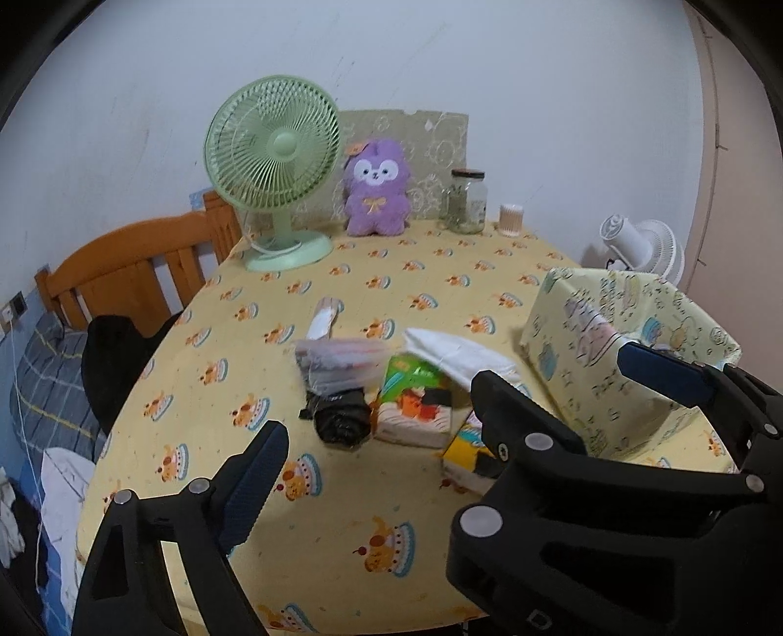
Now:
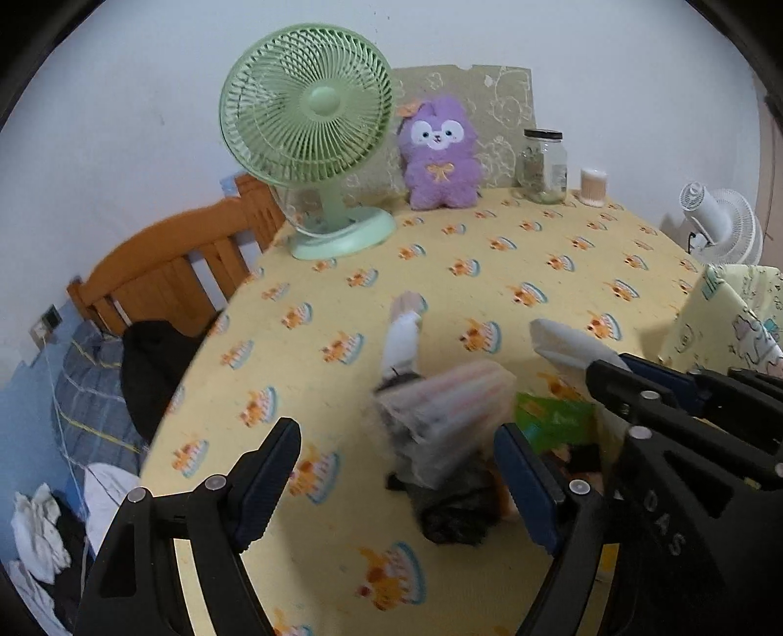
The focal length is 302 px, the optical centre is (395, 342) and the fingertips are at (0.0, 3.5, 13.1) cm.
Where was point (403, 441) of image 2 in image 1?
[306, 371]
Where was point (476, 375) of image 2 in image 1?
[361, 342]
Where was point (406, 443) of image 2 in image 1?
[308, 371]
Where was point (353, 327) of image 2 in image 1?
[288, 320]
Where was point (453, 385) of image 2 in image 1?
[341, 343]
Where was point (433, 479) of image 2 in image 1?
[324, 392]
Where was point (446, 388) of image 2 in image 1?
[336, 343]
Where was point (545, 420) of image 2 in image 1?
[409, 372]
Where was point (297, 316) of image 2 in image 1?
[247, 312]
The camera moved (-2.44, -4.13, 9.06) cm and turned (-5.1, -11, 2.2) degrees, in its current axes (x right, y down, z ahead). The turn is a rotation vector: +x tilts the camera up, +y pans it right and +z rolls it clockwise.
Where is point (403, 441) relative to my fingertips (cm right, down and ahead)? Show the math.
In image 1: (306, 371)
Lens distortion: small
With the camera's turn undone = (306, 371) rotated by (5.1, 11, -2.2) degrees = (367, 346)
Shift in y = 346 - 441 = -95 px
Pixels from centre = 346 - 342 = 4 px
Depth = (focal length * move down - pixels from centre * move ahead) / shift = (302 * (-4.13) - 4 * 9.06) / (-95) = (-1247.26 - 36.24) / (-95) = -1283.5 / (-95) = 13.5 cm
Right of the camera = (x - centre x) * depth / focal length = (403 - 395) * 13.5 / 302 = 0.4 cm
Down from the camera = (y - centre y) * depth / focal length = (441 - 342) * 13.5 / 302 = 4.4 cm
Offset = (right, down, depth) - fingertips = (0.4, 4.4, 13.5) - (0.0, 3.5, 13.1) = (0.4, 0.9, 0.4) cm
Would closing now pinch that exact spot? maybe
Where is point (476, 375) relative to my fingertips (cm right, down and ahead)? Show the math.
In image 1: (361, 342)
Lens distortion: small
With the camera's turn undone = (361, 342) rotated by (5.1, 11, -2.2) degrees = (419, 315)
Shift in y = 315 - 375 = -60 px
Pixels from centre = 315 - 342 = -27 px
Depth = (focal length * move down - pixels from centre * move ahead) / shift = (302 * (-4.13) - (-27) * 9.06) / (-60) = (-1247.26 - (-244.62)) / (-60) = -1002.64 / (-60) = 16.7 cm
Right of the camera = (x - centre x) * depth / focal length = (476 - 395) * 16.7 / 302 = 4.5 cm
Down from the camera = (y - centre y) * depth / focal length = (375 - 342) * 16.7 / 302 = 1.8 cm
Offset = (right, down, depth) - fingertips = (4.5, 1.8, 16.7) - (0.0, 3.5, 13.1) = (4.5, -1.7, 3.6) cm
Would closing now pinch that exact spot? no
